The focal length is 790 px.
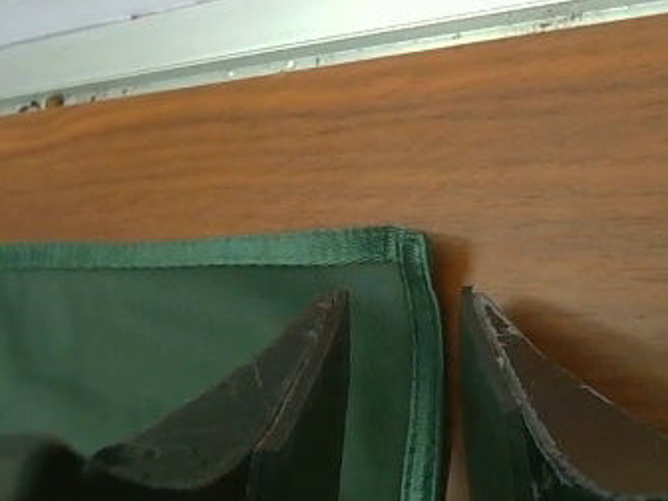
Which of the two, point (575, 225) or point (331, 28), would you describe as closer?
point (575, 225)

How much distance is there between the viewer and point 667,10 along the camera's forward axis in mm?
146

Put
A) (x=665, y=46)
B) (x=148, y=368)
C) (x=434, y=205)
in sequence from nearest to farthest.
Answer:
1. (x=665, y=46)
2. (x=434, y=205)
3. (x=148, y=368)

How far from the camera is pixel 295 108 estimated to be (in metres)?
0.19

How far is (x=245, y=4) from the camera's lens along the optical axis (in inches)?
8.98

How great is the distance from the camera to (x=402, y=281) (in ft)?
0.54

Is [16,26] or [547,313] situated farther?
[16,26]

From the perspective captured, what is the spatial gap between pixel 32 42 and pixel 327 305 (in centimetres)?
21.2

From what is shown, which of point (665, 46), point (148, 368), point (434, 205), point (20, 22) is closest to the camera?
point (665, 46)

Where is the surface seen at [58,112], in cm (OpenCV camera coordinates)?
(-8.4, -4.3, 24.7)

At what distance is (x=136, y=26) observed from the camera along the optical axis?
0.26 m

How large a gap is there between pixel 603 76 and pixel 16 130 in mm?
189

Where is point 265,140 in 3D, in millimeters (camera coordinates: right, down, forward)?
(-17, -28, 196)

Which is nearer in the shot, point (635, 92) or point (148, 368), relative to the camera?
point (635, 92)

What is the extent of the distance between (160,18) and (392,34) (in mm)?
92

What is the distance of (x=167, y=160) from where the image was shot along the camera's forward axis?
215mm

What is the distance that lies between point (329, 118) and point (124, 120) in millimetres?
73

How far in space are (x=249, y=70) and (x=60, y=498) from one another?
0.649 feet

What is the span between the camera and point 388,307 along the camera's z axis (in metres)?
0.17

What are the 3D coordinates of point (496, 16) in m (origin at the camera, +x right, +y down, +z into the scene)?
(0.037, -0.053, 0.174)

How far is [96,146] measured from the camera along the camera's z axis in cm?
23.4

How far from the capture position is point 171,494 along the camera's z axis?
0.145ft

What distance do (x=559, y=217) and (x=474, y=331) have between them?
1.57 inches
